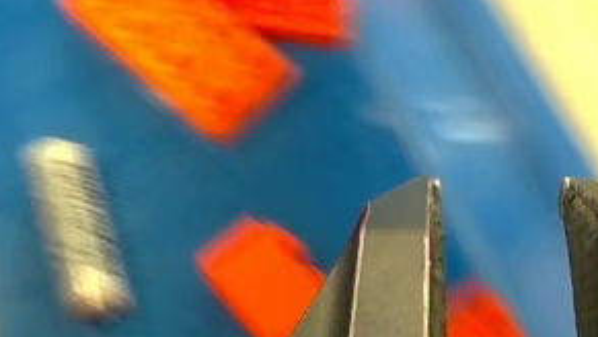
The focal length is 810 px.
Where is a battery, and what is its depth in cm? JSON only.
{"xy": [66, 183], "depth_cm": 21.3}
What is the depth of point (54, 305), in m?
0.200
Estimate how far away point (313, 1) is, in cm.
24.6
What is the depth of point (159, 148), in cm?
22.2
